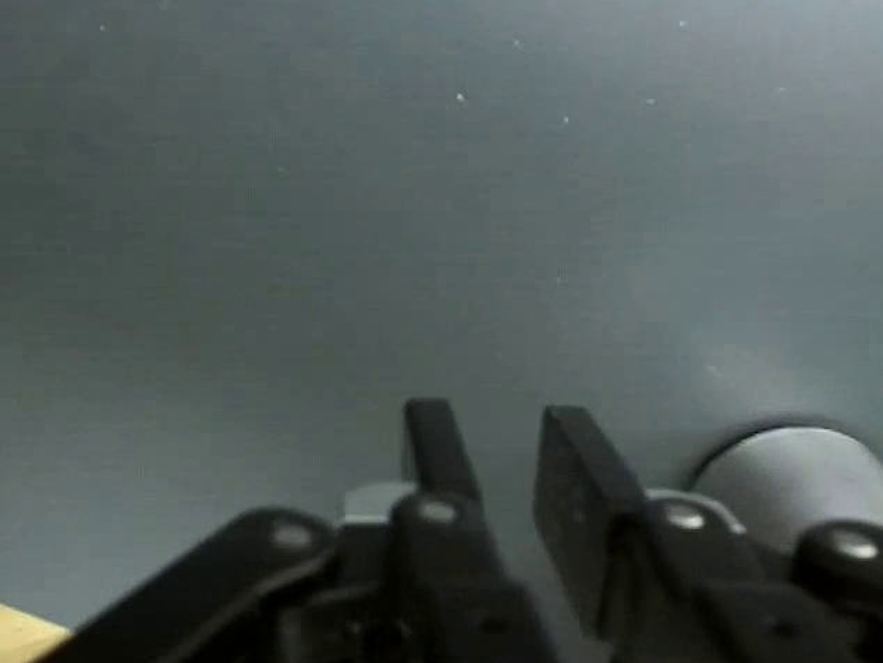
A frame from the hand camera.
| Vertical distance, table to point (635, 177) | 0.000m. |
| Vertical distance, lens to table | 0.439m. |
